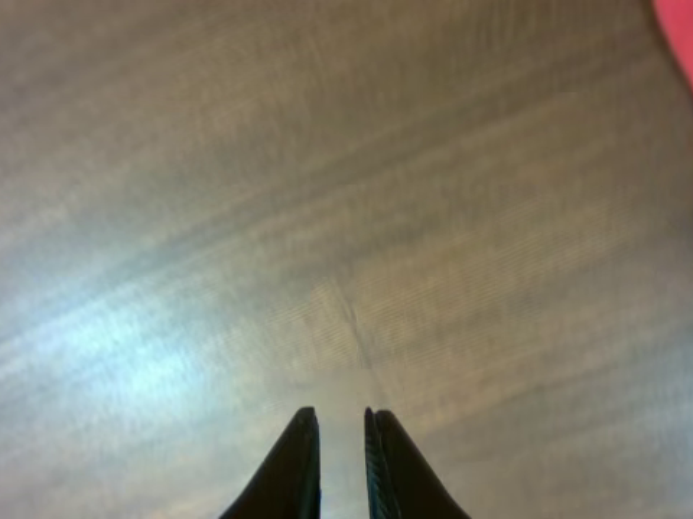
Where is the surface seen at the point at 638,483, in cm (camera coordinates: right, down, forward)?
(15.7, 12.0, 24.7)

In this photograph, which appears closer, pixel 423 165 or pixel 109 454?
pixel 423 165

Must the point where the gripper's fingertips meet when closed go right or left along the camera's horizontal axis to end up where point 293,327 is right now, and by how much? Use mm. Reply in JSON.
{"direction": "left", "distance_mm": 31}

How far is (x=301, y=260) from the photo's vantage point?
27.0 cm

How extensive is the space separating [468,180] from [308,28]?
123mm

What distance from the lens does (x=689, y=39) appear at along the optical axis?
224mm

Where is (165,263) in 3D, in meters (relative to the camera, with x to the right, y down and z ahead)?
(-0.109, 0.002, 0.284)

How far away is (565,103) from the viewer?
240mm

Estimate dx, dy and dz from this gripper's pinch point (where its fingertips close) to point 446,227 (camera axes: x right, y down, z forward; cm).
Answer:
(5.4, -5.2, 16.0)

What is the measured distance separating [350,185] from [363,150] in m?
0.020

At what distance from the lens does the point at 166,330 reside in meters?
0.287

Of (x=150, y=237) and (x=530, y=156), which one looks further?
(x=150, y=237)

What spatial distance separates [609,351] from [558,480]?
7.7 cm

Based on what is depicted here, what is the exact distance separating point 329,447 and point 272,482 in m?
0.226

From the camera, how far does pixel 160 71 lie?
27.6 cm

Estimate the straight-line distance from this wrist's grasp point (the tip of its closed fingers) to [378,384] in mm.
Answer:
177

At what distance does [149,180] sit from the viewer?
0.282 meters

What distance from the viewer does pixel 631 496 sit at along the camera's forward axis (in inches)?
9.77

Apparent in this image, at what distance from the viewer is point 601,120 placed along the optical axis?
23.8 centimetres

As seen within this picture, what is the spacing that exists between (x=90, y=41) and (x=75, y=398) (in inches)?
8.79

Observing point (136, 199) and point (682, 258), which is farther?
point (136, 199)

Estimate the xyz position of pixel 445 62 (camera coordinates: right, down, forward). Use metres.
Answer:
(0.053, -0.106, 0.249)

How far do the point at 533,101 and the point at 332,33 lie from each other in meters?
0.114

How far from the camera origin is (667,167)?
0.234m

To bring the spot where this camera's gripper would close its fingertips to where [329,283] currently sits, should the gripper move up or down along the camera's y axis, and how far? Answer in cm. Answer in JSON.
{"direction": "up", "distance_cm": 2.1}
